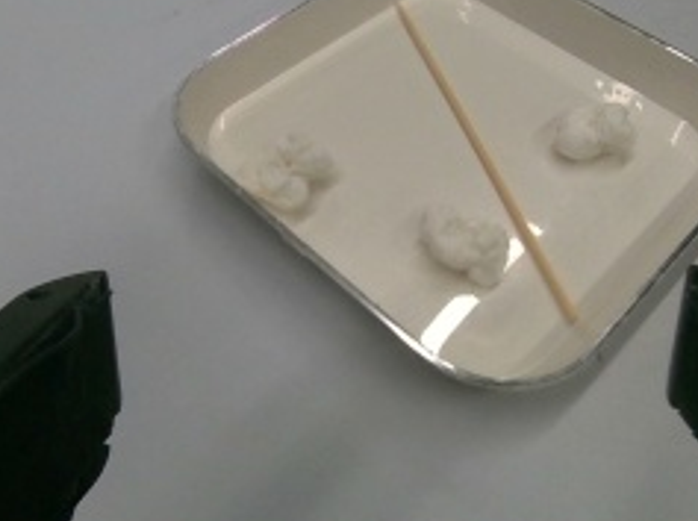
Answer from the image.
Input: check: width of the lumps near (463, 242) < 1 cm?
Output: Nope
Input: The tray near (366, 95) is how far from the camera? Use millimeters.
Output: ~228 mm
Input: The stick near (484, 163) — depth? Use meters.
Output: ~0.210 m
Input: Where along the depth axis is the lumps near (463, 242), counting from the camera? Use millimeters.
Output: ~180 mm
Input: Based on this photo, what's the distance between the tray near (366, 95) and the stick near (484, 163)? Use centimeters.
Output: ~5.0 cm
